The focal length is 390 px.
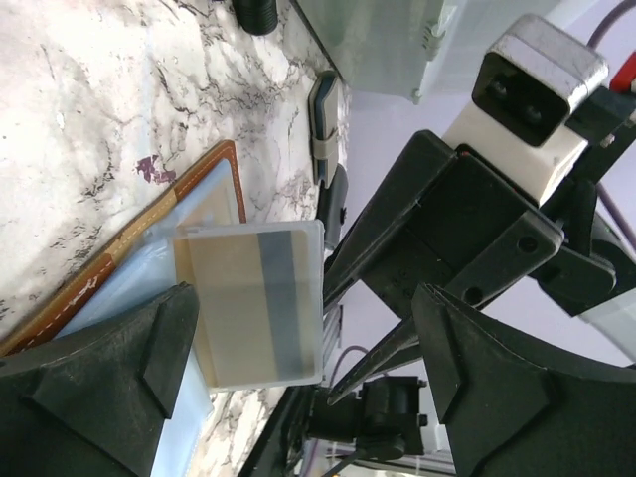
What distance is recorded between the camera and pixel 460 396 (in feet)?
0.35

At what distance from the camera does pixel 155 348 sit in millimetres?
116

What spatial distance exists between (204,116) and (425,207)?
0.12 metres

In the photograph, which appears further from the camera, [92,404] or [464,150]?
[464,150]

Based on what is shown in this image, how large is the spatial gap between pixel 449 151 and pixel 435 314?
88mm

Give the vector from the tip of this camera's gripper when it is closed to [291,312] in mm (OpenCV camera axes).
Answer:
(-6, 11, 19)

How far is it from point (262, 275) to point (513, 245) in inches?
4.34

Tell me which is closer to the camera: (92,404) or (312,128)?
(92,404)

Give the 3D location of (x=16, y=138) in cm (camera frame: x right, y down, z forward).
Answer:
(-7.4, -2.5, 9.3)

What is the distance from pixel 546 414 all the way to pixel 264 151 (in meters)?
0.24

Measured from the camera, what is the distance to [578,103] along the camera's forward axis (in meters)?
0.15

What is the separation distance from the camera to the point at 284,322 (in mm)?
170

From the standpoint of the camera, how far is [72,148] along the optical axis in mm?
109

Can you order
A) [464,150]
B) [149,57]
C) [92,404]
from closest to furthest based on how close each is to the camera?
1. [92,404]
2. [149,57]
3. [464,150]

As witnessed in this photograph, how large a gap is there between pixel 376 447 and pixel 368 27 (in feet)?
1.37

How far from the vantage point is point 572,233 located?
0.24 meters

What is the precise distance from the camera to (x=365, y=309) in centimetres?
78.4

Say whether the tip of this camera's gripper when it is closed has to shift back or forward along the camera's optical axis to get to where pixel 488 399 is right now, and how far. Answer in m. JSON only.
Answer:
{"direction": "back", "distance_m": 0.061}

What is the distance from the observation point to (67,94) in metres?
0.11

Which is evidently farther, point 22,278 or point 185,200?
point 185,200

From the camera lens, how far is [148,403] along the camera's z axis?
0.11 m

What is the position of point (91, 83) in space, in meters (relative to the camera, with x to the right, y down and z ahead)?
(-0.068, -0.047, 0.114)

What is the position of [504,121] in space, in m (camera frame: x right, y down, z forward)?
(0.086, -0.057, 0.181)

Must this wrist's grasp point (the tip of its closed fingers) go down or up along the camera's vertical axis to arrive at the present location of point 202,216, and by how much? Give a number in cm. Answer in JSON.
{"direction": "up", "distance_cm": 3.1}

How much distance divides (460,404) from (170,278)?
108 mm

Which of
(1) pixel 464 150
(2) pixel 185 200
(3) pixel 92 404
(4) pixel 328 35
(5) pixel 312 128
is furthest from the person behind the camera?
(5) pixel 312 128

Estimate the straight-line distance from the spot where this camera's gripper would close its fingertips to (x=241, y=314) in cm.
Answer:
3.3
